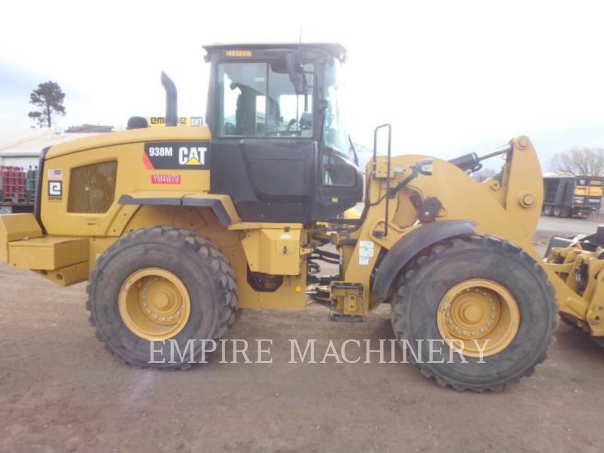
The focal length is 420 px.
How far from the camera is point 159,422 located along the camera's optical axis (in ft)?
9.79

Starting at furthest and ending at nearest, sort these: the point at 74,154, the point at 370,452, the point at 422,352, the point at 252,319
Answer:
the point at 252,319
the point at 74,154
the point at 422,352
the point at 370,452

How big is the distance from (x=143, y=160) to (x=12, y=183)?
1458cm

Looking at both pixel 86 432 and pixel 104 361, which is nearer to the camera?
pixel 86 432

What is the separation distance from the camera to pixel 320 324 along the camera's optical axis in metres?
4.97

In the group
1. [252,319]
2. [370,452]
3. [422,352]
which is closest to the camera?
[370,452]

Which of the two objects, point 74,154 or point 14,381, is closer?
point 14,381

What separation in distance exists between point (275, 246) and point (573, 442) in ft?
8.63

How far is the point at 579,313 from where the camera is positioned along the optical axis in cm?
369

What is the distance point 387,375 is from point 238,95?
289 centimetres

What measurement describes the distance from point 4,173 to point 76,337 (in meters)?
14.0

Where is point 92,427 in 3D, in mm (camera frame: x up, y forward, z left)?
(-1395, 2910, 1454)

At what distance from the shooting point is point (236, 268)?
415 centimetres

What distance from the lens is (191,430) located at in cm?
289

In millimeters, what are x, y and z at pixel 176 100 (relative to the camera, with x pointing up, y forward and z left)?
(1369, 4565, 1366)

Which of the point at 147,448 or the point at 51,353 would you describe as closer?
the point at 147,448

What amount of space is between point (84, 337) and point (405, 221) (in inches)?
141

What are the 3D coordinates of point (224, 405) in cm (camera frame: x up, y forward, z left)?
(-138, 322, 60)

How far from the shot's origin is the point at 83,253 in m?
4.28

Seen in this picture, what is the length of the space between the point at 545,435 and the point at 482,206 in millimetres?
1961

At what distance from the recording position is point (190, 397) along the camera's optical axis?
3333 millimetres

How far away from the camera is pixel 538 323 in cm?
336

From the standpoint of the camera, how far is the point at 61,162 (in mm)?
4351
